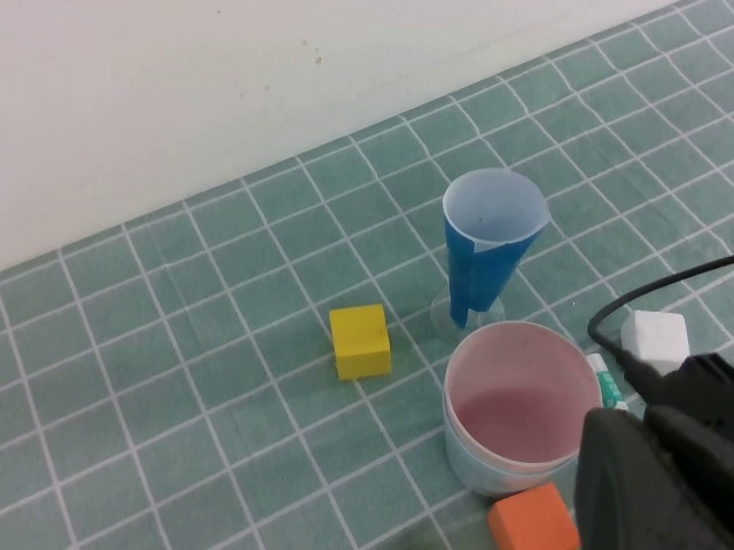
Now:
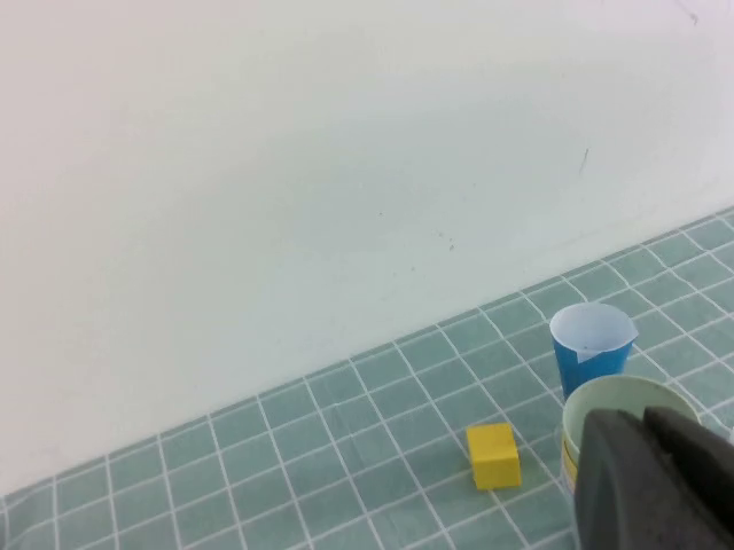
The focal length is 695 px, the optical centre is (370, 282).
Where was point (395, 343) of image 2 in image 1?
[244, 181]
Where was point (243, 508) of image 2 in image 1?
[45, 406]
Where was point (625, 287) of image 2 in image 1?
[524, 114]
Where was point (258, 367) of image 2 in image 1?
[57, 216]
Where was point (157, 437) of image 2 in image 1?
out of view
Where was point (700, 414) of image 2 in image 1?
[595, 283]
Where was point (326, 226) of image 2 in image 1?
[134, 27]
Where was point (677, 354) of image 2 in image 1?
[575, 207]
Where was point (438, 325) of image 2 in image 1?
[299, 159]
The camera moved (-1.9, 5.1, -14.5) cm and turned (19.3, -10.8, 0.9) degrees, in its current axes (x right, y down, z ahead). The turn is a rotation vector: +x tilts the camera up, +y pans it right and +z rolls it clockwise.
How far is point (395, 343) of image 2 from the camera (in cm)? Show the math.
Same point in image 1: (244, 181)
Lens distortion: small
Without the rotation = (244, 181) rotated by (-19.3, 10.8, -0.9) degrees = (377, 419)
Disparity in y = 419 - 343 = 76 px
Pixels from centre = 419 - 282 = 137 px
Depth = (focal length * move down - pixels from centre * move ahead) / disparity = (695 * 5.1 - 137 * (-14.5)) / 76 = (3544.5 - (-1986.5)) / 76 = 5531 / 76 = 72.8 cm
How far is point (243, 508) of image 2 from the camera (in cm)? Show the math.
Same point in image 1: (45, 406)
Lens distortion: small
Without the rotation = (45, 406) rotated by (-19.3, 10.8, -0.9) degrees = (169, 660)
Disparity in y = 660 - 508 = 152 px
Pixels from centre = 660 - 282 = 378 px
Depth = (focal length * move down - pixels from centre * move ahead) / disparity = (695 * 5.1 - 378 * (-14.5)) / 152 = (3544.5 - (-5481)) / 152 = 9025.5 / 152 = 59.4 cm
